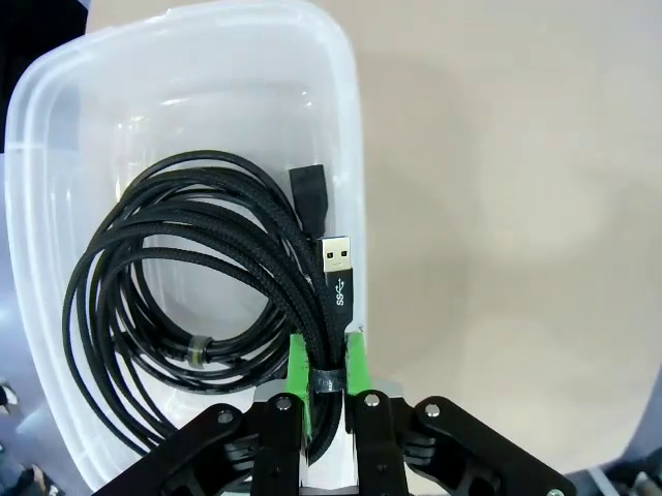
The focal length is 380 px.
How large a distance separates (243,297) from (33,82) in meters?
0.215

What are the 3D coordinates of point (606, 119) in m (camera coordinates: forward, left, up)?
(0.244, -0.236, 0.115)

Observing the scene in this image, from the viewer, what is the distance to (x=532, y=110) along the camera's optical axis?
0.816 ft

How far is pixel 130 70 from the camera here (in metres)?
0.188

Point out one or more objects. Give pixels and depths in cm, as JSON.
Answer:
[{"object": "bin wall", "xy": [62, 114], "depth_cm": 19.4}]

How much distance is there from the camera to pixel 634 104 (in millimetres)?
238

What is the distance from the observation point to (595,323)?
28.3 cm

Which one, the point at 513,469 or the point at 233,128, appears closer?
the point at 513,469

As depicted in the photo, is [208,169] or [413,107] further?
[413,107]

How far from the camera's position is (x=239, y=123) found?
0.835 ft

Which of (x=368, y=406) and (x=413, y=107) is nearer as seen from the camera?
(x=368, y=406)

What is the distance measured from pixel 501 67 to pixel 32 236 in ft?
1.157

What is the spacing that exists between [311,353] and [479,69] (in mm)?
240

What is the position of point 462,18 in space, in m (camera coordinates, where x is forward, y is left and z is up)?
(0.237, -0.102, 0.182)

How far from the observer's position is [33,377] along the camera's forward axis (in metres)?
1.442

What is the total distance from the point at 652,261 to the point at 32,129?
51.5 centimetres

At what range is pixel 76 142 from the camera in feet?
0.701

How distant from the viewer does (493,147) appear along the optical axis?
0.258m
